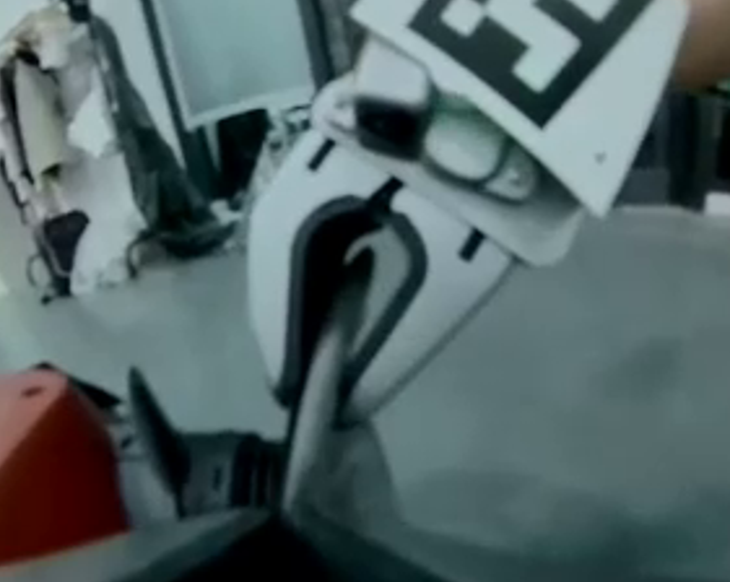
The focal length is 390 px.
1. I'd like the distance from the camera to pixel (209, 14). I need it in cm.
178.3 centimeters.
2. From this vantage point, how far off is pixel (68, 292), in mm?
Pixel (68, 292) sits about 1591 millimeters away.
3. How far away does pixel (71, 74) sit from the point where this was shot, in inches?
Around 62.3 inches.
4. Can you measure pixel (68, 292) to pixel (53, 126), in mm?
It's about 942 millimeters.
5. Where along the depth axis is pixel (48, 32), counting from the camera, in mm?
1349 millimeters, roughly.
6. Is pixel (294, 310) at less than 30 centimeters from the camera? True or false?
true
